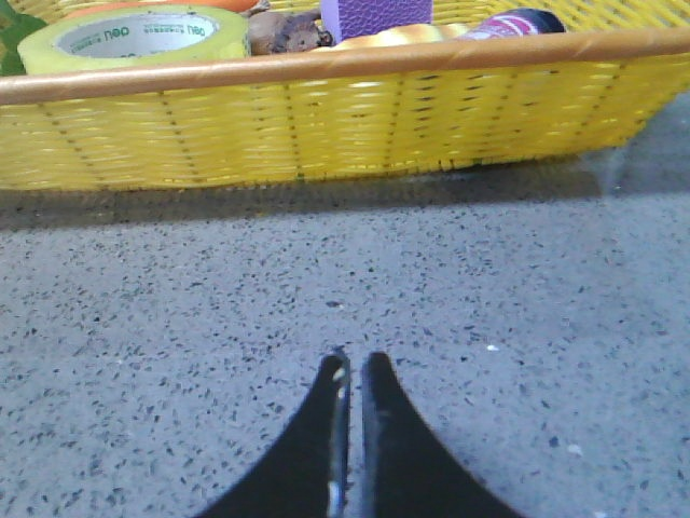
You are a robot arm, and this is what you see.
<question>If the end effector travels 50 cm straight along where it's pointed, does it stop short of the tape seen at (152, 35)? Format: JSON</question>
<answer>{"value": false}</answer>
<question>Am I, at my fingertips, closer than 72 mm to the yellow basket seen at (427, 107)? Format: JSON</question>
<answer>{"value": false}</answer>
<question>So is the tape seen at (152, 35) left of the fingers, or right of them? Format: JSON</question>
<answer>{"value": "left"}</answer>
